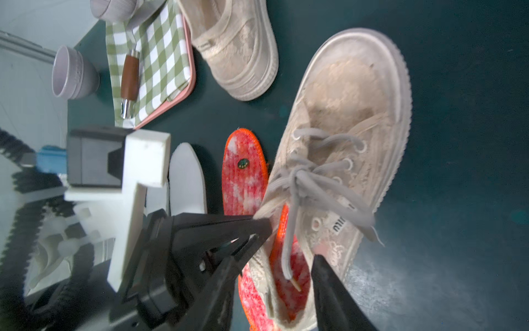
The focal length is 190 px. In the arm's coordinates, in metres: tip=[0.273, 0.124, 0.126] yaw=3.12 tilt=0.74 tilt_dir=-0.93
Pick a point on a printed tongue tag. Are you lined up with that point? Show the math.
Printed tongue tag: at (337, 223)
Going straight down, the gripper lands at: (301, 241)
Offset right in the picture ≈ 0.025 m
Offset up in the picture ≈ 0.014 m
Picture right, in the arm's axes = (cos(yaw), sin(yaw)) = (cos(3.12), sin(3.12)) = (-1.000, 0.022)
Picture up, in the arm's axes = (-sin(yaw), cos(yaw)) = (-0.022, -1.000)
Move = offset right * picture right + offset up * picture up = 0.025 * (-1.000, 0.022) + 0.014 * (-0.022, -1.000) = (-0.025, -0.013) m
New position = tip + move = (0.273, 0.124) + (-0.025, -0.013) = (0.248, 0.111) m
Length of the move = sqrt((-0.025)^2 + (-0.013)^2) = 0.028 m
Lined up (within 0.02 m)? 0.028 >= 0.02, so no
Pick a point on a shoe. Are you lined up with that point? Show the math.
Shoe: at (230, 28)
Going straight down, the gripper lands at: (301, 241)
Offset right in the picture ≈ -0.066 m
Offset up in the picture ≈ 0.180 m
Picture right, in the arm's axes = (cos(yaw), sin(yaw)) = (cos(3.12), sin(3.12)) = (-1.000, 0.022)
Picture up, in the arm's axes = (-sin(yaw), cos(yaw)) = (-0.022, -1.000)
Move = offset right * picture right + offset up * picture up = -0.066 * (-1.000, 0.022) + 0.180 * (-0.022, -1.000) = (0.062, -0.181) m
New position = tip + move = (0.273, 0.124) + (0.062, -0.181) = (0.335, -0.057) m
Length of the move = sqrt(0.062^2 + (-0.181)^2) = 0.191 m
Lined up (within 0.02 m)? 0.191 >= 0.02, so no
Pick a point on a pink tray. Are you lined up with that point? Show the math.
Pink tray: at (166, 106)
Going straight down, the gripper lands at: (301, 241)
Offset right in the picture ≈ -0.259 m
Offset up in the picture ≈ 0.162 m
Picture right, in the arm's axes = (cos(yaw), sin(yaw)) = (cos(3.12), sin(3.12)) = (-1.000, 0.022)
Picture up, in the arm's axes = (-sin(yaw), cos(yaw)) = (-0.022, -1.000)
Move = offset right * picture right + offset up * picture up = -0.259 * (-1.000, 0.022) + 0.162 * (-0.022, -1.000) = (0.255, -0.168) m
New position = tip + move = (0.273, 0.124) + (0.255, -0.168) = (0.528, -0.044) m
Length of the move = sqrt(0.255^2 + (-0.168)^2) = 0.305 m
Lined up (within 0.02 m)? 0.305 >= 0.02, so no
